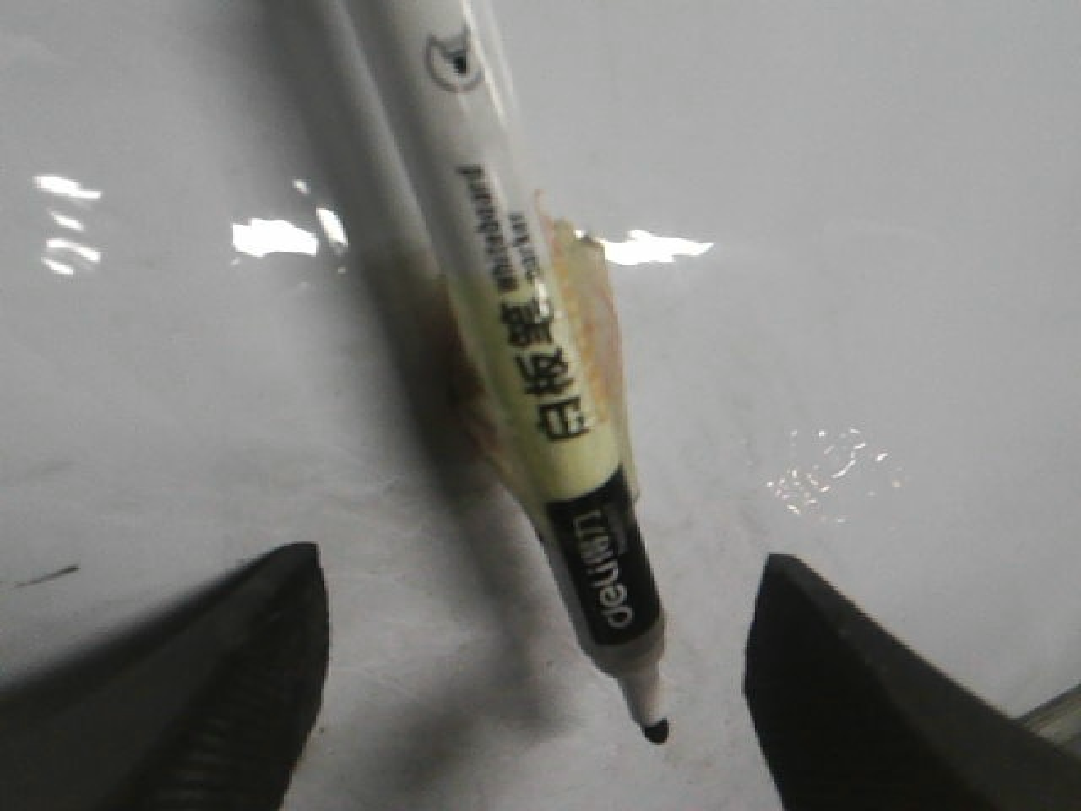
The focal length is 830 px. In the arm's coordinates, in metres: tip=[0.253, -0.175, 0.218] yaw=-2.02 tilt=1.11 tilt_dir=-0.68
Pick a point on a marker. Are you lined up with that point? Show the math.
Marker: at (558, 440)
Where the gripper would land if lowered vertically: (453, 680)
Error right in the image ≈ -0.007 m (measured parallel to the ground, though from here the point appears right of the landing spot)
Error up in the image ≈ 0.014 m
Image right, in the arm's axes = (cos(yaw), sin(yaw)) = (cos(-2.02), sin(-2.02)) = (-0.434, -0.901)
Image up, in the arm's axes = (-sin(yaw), cos(yaw)) = (0.901, -0.434)
Move = error right × image right + error up × image up = -0.007 × (-0.434, -0.901) + 0.014 × (0.901, -0.434) = (0.016, 0.000) m
Target = tip + move = (0.253, -0.175) + (0.016, 0.000) = (0.269, -0.175) m
Length of the move = √(0.016² + 0.000²) = 0.016 m
Lined up (within 0.02 m)? 0.016 < 0.02, so yes
